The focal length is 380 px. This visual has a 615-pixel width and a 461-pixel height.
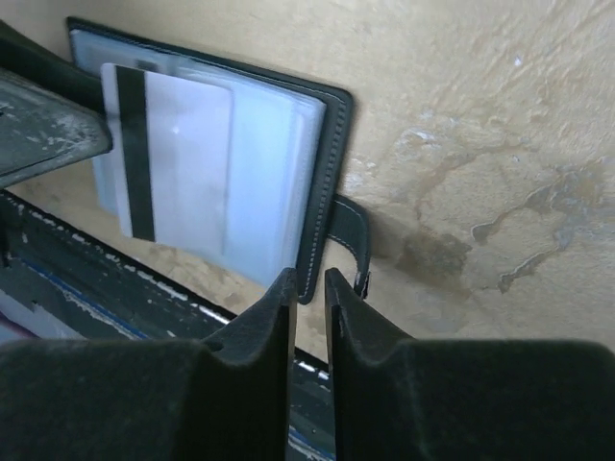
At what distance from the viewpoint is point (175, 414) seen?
0.033 m

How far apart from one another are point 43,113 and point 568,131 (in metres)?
0.174

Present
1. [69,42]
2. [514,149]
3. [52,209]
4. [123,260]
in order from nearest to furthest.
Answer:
[514,149]
[69,42]
[123,260]
[52,209]

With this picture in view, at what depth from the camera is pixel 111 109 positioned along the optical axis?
0.175 meters

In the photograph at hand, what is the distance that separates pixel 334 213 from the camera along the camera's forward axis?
0.158 metres

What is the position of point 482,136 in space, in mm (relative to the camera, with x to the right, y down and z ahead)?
(56, -33, 124)

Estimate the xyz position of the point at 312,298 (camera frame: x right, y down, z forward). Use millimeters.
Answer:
(-1, 31, 190)

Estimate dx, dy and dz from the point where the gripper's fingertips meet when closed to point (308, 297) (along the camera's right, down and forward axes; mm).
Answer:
(-1, 15, 37)

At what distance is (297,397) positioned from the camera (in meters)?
0.224

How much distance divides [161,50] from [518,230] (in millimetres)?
167

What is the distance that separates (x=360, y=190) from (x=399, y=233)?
0.077 feet

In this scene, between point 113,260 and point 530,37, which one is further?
point 113,260

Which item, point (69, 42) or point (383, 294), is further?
point (69, 42)

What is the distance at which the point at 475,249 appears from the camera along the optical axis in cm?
14.0

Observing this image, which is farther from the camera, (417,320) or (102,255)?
(102,255)

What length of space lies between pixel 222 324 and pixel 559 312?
0.177 meters

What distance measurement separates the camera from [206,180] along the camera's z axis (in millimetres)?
177

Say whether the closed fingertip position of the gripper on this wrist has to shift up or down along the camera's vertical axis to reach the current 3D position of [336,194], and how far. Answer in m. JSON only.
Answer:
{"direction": "up", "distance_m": 0.033}

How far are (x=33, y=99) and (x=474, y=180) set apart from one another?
156 millimetres

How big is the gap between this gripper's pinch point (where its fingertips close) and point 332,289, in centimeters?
3.0

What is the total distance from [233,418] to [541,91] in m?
0.120

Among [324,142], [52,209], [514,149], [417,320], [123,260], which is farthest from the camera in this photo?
[52,209]

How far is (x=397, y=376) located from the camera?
1.64 inches

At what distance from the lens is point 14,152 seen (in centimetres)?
13.7

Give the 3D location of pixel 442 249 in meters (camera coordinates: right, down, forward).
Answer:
(0.050, 0.005, 0.146)

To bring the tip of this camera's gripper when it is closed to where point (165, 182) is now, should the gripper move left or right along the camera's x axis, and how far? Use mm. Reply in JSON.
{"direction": "left", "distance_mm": 73}

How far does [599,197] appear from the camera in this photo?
0.375ft
